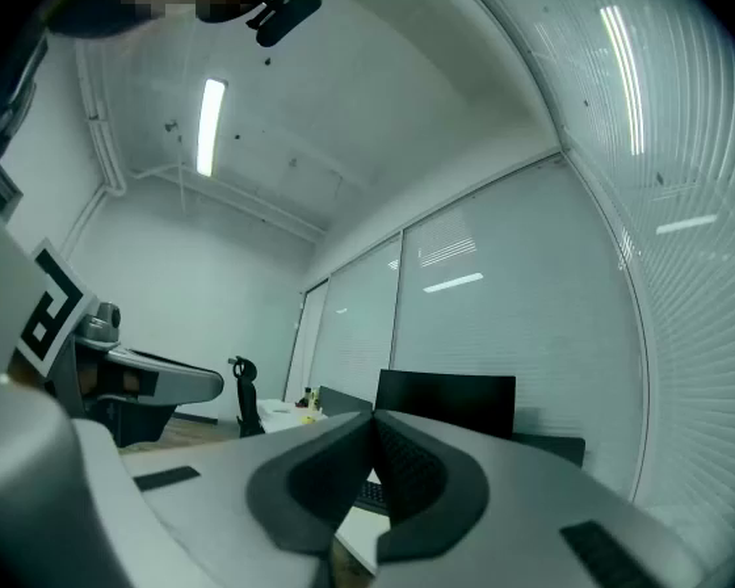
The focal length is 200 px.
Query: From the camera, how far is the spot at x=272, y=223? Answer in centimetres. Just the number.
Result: 330
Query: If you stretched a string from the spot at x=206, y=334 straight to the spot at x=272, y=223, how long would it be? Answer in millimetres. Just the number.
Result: 2123
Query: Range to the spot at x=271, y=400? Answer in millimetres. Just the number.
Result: 1639
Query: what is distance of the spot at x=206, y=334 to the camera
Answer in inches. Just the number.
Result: 92
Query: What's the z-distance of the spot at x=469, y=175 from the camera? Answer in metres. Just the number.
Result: 1.23
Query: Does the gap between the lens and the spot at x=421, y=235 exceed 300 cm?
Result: No
